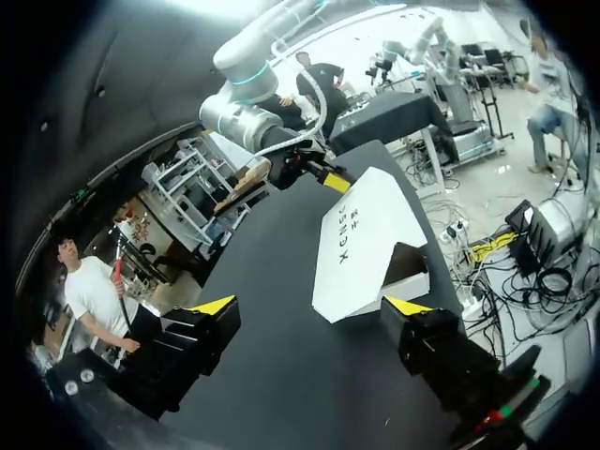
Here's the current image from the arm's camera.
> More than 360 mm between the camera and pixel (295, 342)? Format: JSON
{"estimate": false}
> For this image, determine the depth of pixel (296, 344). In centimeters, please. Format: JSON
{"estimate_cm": 26.1}
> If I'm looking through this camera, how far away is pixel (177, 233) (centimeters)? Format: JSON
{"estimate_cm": 279.3}
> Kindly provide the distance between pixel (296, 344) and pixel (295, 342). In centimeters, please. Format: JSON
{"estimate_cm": 0.4}
